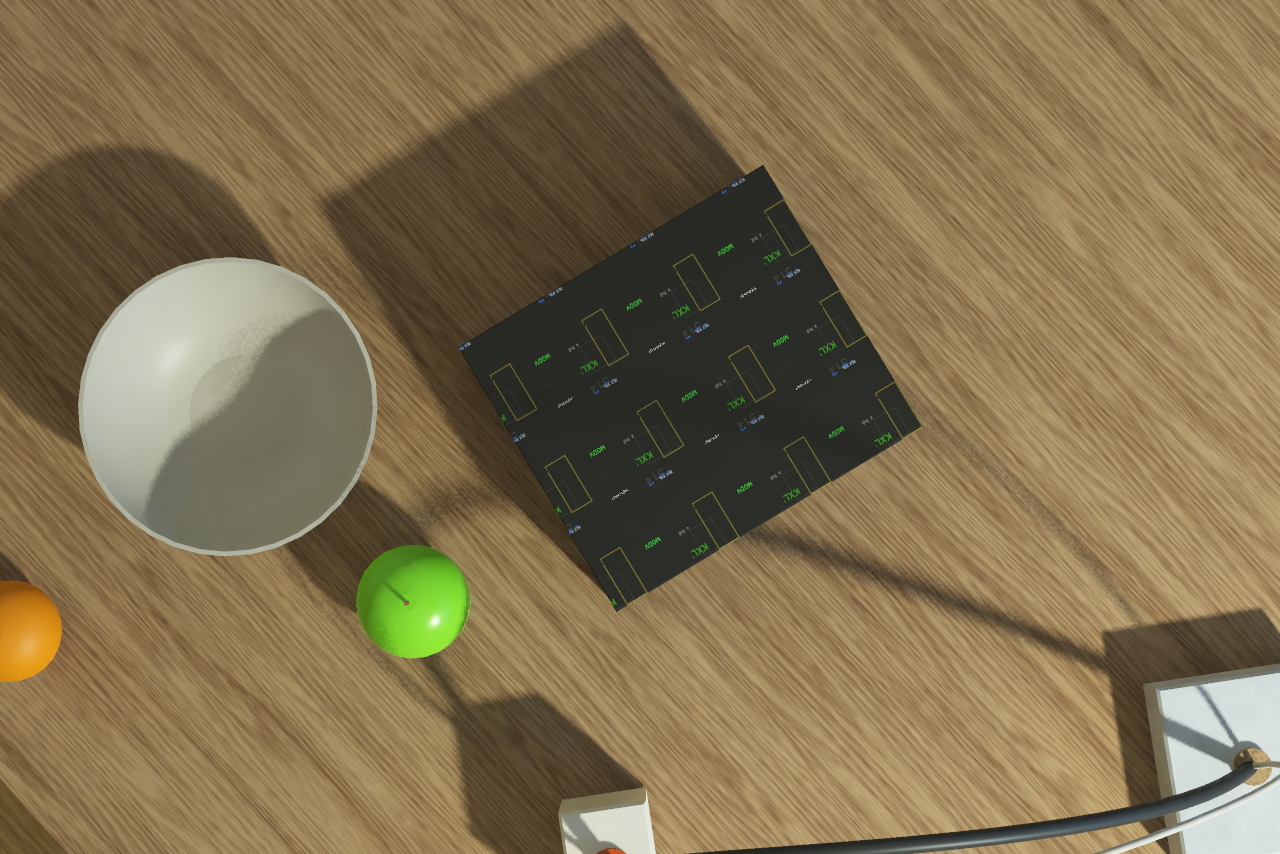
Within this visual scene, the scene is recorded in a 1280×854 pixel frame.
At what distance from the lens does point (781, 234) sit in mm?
1326

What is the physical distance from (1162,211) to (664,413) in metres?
0.381

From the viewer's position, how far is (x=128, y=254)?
1.417 meters

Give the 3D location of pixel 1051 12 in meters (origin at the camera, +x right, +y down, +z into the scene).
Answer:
(0.282, -0.284, 1.424)

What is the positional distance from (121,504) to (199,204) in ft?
0.720

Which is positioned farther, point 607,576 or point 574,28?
point 574,28

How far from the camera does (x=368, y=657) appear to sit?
1404 millimetres

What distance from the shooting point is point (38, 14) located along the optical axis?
56.09 inches

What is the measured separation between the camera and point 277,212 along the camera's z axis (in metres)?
1.418

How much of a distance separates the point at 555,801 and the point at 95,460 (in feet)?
1.242

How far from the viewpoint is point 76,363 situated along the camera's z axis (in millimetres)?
1413

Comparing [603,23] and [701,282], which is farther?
[603,23]

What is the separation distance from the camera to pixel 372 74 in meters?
1.423

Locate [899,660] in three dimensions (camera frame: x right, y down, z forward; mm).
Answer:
(175, 158, 1403)

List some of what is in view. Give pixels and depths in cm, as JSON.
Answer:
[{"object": "box", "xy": [690, 387], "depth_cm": 132.2}]

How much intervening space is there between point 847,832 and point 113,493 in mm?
535

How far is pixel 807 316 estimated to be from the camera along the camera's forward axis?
132.4 centimetres
